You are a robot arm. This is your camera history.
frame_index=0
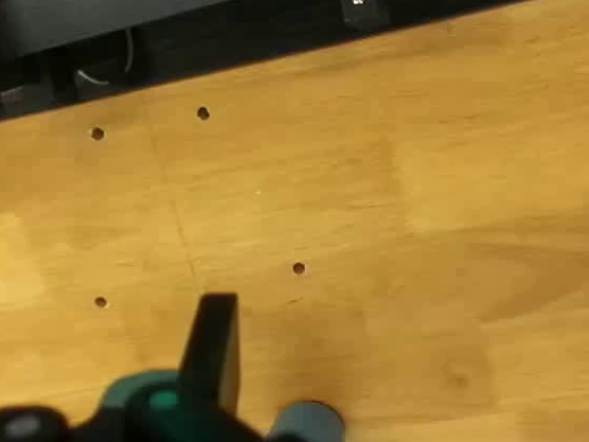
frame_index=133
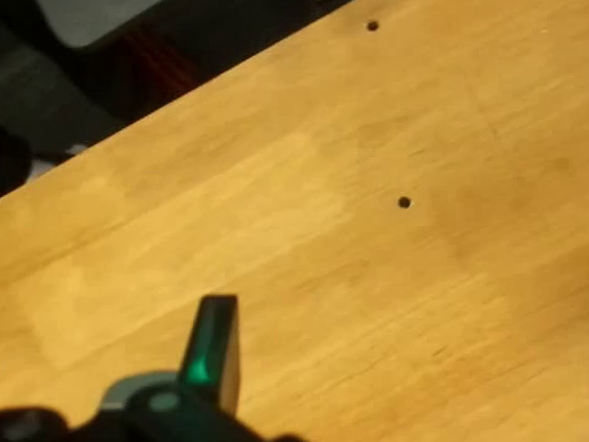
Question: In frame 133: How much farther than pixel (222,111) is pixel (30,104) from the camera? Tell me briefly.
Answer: Pixel (30,104) is 800 mm farther back.

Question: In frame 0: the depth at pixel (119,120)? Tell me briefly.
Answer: Approximately 559 mm.

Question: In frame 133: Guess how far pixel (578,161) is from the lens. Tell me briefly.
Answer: It's about 538 mm away.

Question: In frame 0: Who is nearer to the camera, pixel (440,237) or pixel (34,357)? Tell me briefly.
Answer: It's pixel (440,237).

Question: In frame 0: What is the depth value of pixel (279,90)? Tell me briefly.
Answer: That's 535 mm.

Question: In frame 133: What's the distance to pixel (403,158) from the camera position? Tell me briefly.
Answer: Pixel (403,158) sits about 564 mm away.

